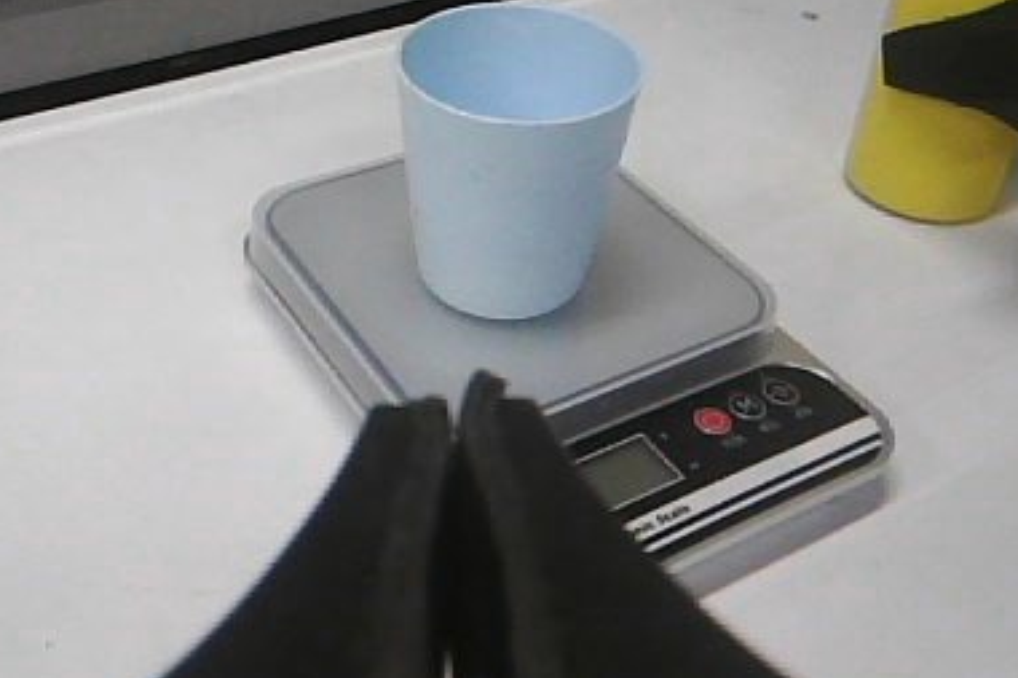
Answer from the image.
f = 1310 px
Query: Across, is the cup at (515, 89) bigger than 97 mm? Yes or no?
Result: No
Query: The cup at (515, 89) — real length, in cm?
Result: That's around 10.3 cm.
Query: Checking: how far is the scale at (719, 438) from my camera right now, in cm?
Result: Maybe 40.9 cm.
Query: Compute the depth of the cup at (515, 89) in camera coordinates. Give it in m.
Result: About 0.444 m.
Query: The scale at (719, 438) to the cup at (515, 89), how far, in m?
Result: Roughly 0.132 m in a straight line.
